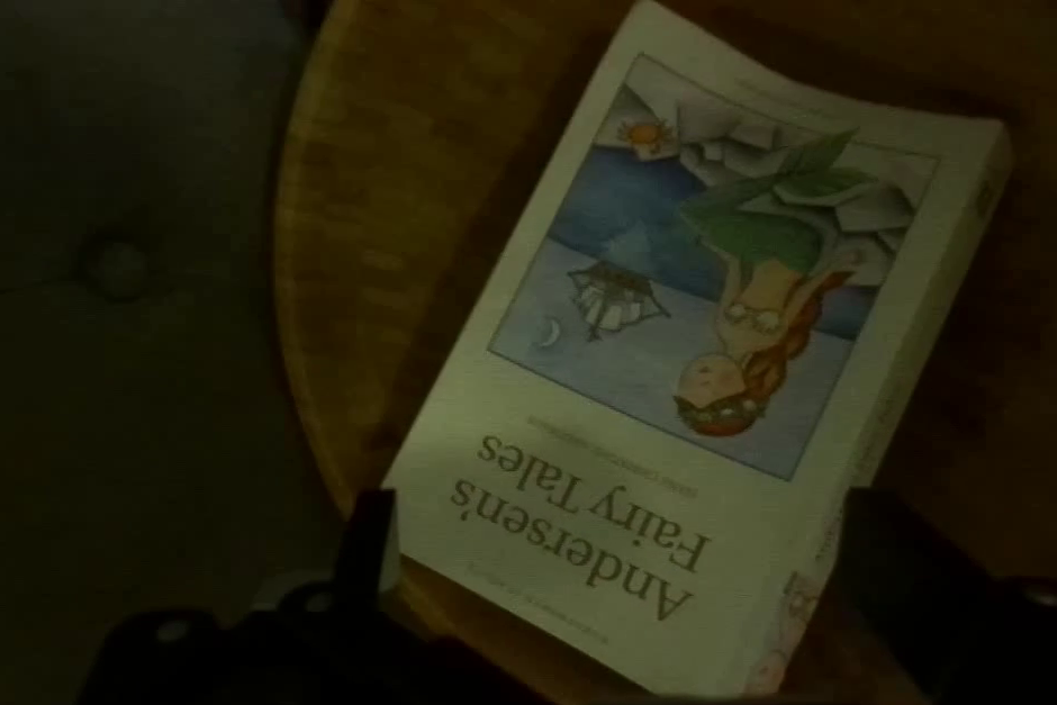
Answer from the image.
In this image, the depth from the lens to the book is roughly 26.0 centimetres.
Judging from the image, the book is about 18.9 centimetres long.
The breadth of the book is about 13.3 centimetres.
